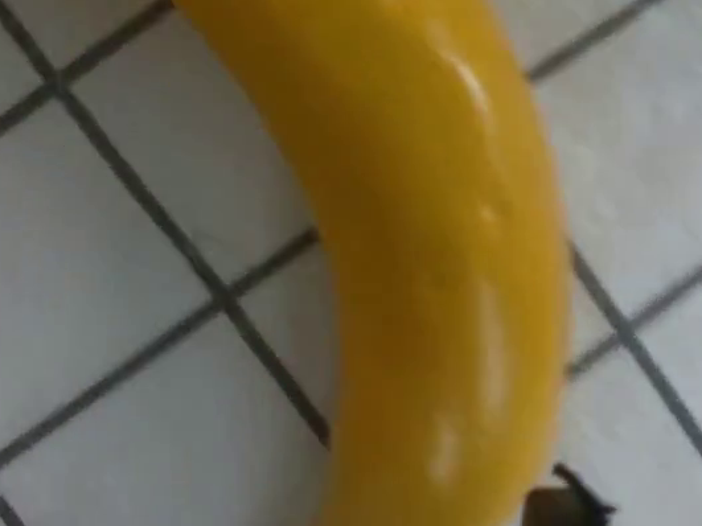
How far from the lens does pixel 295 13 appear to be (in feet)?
0.436

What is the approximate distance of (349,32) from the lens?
133mm

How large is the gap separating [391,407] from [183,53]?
6.0 centimetres

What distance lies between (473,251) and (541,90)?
0.138ft

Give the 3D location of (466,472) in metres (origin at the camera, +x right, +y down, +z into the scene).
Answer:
(0.014, 0.026, 0.146)

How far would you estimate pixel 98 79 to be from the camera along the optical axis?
17.1 cm

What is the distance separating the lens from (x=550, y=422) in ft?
0.487

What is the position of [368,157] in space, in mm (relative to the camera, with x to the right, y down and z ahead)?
(2, -12, 138)

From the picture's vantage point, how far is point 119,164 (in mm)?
173

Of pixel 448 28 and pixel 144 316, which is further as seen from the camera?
pixel 144 316

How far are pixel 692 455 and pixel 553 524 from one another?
8.3cm

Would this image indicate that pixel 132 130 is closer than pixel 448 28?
No

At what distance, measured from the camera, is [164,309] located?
0.576 feet

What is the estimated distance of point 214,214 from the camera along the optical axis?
17.4 cm

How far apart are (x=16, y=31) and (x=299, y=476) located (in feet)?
0.252

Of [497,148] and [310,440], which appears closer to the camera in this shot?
[497,148]

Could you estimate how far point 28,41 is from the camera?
0.170 m

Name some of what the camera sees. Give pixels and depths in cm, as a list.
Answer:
- banana [407, 181]: 13.8 cm
